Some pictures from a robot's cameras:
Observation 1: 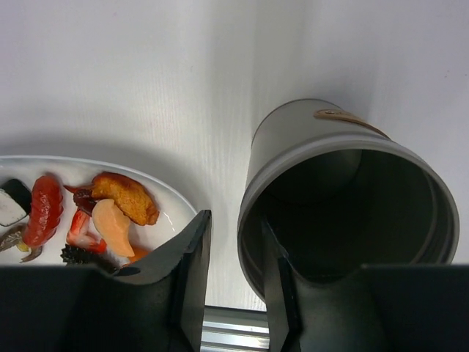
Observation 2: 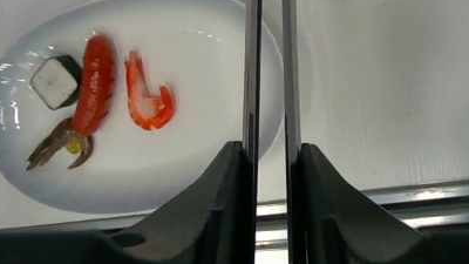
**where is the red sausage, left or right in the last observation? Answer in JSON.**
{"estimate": "left"}

